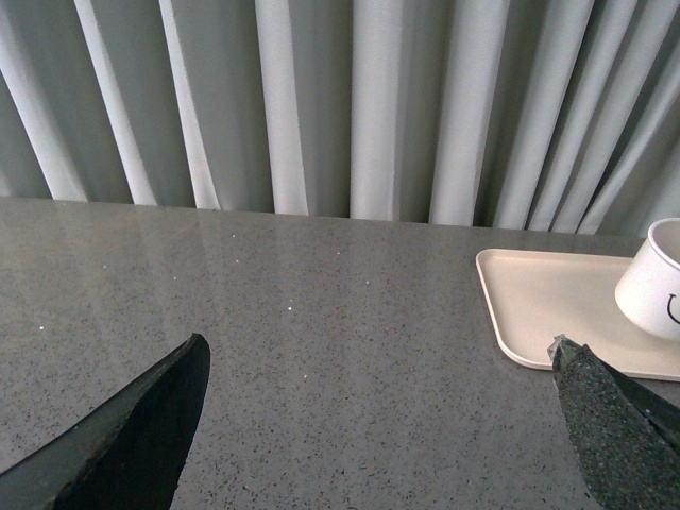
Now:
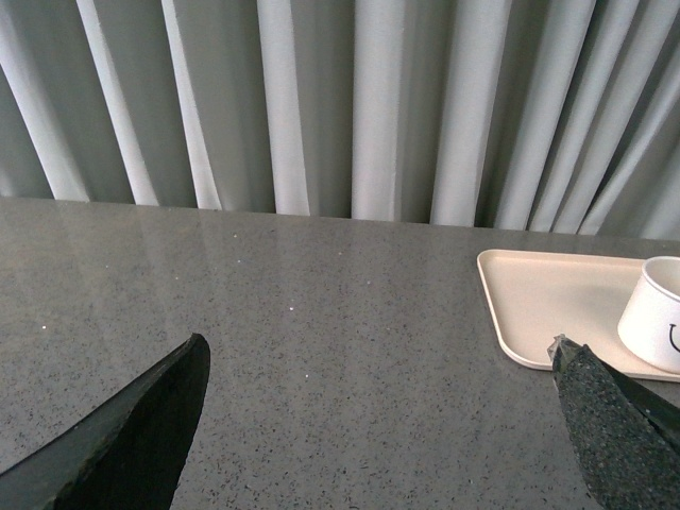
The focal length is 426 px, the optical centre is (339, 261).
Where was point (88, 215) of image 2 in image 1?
[86, 215]
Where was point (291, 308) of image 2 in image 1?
[290, 308]
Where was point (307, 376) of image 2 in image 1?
[305, 376]
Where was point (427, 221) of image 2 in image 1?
[426, 220]
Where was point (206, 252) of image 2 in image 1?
[205, 252]
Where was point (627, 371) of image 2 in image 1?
[627, 370]
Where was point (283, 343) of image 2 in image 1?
[281, 343]
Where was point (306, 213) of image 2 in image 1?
[305, 212]
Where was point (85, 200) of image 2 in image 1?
[83, 200]
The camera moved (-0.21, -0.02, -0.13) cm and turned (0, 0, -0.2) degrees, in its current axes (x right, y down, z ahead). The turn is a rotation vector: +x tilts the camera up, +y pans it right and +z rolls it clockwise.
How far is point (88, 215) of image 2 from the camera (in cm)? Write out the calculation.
In image 1: (86, 215)
Lens distortion: small
With the camera's turn undone = (86, 215) rotated by (0, 0, 0.2) degrees = (86, 214)
Parallax in x = 86 − 88 = -2 px, too small to triangulate
Depth by eye ≈ 71.6 cm
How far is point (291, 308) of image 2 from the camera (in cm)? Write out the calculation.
In image 1: (290, 308)
Lens distortion: small
With the camera's turn undone = (290, 308) rotated by (0, 0, 0.2) degrees = (290, 308)
Parallax in x = 290 − 291 = -1 px, too small to triangulate
Depth by eye ≈ 49.5 cm
